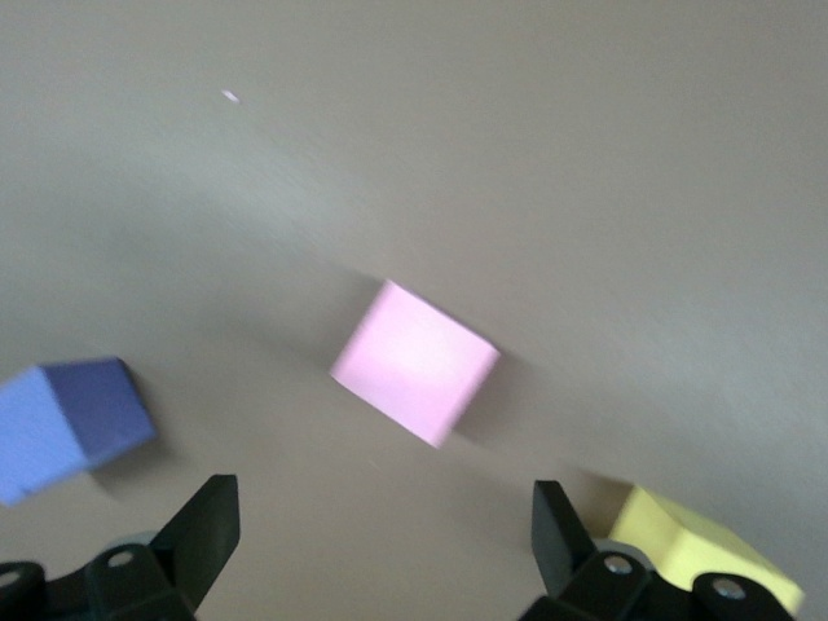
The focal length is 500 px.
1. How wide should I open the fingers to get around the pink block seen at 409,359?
Around 6.7 cm, I'd say.
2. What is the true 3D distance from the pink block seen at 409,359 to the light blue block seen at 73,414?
They're about 19.4 cm apart.
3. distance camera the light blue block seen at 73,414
It's roughly 27.9 cm from the lens.
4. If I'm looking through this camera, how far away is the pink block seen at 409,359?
Its depth is about 25.6 cm.
